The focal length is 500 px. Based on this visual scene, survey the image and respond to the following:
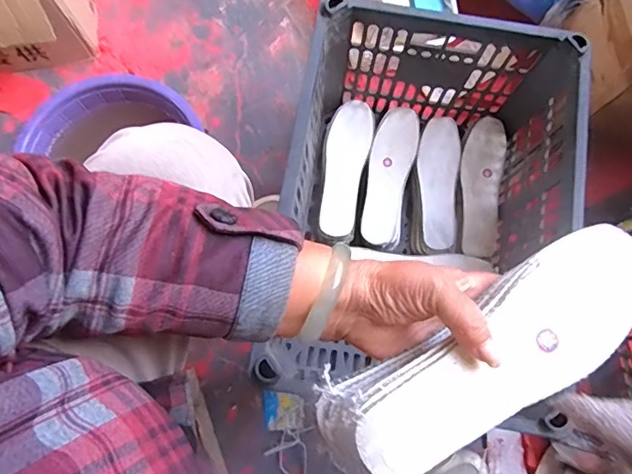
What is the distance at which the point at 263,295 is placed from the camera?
1.030 feet

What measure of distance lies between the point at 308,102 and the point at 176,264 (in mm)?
361

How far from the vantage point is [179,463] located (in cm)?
28.2

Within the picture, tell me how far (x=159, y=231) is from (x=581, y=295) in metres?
0.28

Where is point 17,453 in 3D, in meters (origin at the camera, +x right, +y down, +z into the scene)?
(-0.130, 0.094, 0.217)

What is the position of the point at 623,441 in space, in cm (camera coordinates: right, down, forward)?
(16.6, 11.0, 26.9)

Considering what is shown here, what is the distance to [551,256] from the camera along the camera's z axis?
1.113ft

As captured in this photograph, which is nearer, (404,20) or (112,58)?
(404,20)

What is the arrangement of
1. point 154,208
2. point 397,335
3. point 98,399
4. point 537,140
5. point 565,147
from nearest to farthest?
point 98,399, point 154,208, point 397,335, point 565,147, point 537,140

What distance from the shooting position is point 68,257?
11.20 inches

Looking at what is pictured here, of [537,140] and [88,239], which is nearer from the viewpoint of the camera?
[88,239]

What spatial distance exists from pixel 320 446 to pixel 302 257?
1.761 feet

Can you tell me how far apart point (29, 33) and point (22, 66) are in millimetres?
197

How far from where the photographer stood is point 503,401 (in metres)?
0.32

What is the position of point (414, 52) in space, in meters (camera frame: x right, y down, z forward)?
(0.141, -0.264, 0.713)

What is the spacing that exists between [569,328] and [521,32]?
17.99 inches

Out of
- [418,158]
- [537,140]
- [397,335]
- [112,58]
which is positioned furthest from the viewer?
[112,58]

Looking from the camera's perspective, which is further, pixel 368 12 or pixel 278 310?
pixel 368 12

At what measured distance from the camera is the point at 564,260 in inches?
13.36

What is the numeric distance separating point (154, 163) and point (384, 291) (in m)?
0.19

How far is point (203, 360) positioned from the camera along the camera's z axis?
792 millimetres

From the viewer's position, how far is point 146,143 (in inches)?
14.77

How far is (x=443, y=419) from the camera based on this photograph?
0.32m
